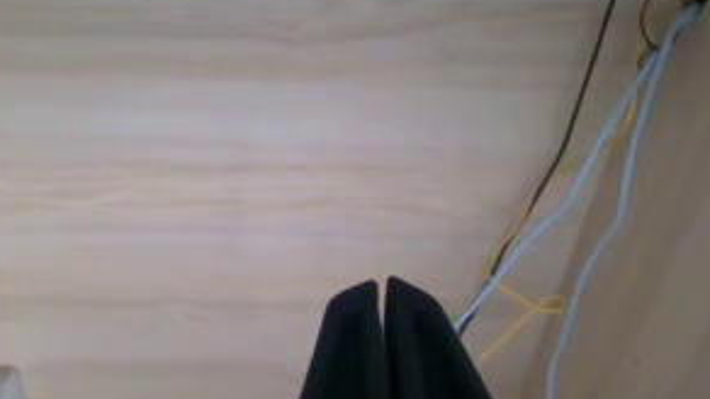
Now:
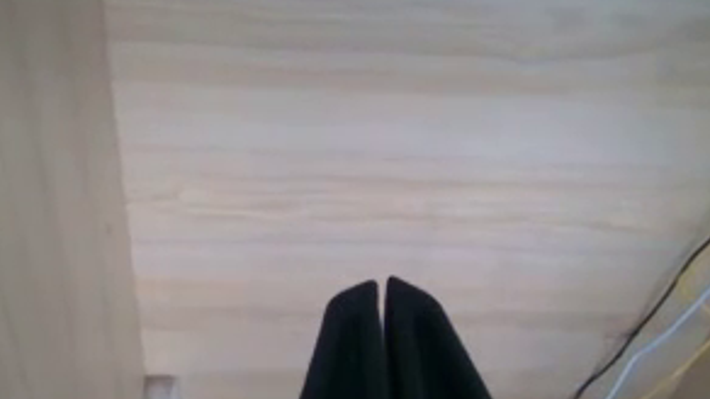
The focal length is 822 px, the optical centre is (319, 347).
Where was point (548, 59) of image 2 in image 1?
[314, 42]
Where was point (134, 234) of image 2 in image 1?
out of view
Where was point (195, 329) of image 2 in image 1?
[23, 316]
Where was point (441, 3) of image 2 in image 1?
out of view
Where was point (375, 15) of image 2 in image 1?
[129, 1]
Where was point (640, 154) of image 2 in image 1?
[432, 137]
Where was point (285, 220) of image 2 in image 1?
[87, 206]
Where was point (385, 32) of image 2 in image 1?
[143, 18]
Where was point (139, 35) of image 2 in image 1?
out of view
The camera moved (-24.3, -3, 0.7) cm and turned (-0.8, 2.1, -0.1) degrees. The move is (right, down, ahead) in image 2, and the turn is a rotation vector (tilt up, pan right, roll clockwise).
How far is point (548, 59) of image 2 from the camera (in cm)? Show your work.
Match in image 1: (314, 42)
Lens distortion: small
Without the rotation = (314, 42) rotated by (0.8, -2.1, 0.1) degrees = (284, 29)
Disparity in x = 284 − 548 = -264 px
Pixels from centre = 284 − 319 = -35 px
Depth = (focal length × move right − pixels from centre × move ahead) ÷ disparity = (822 × (-24.3) − (-35) × 0.7) ÷ (-264) = (-19974.6 − (-24.5)) ÷ (-264) = -19950.1 ÷ (-264) = 75.6 cm
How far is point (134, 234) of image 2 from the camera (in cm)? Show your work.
Match in image 1: out of view, so can't triangulate
Depth ≈ 84.5 cm
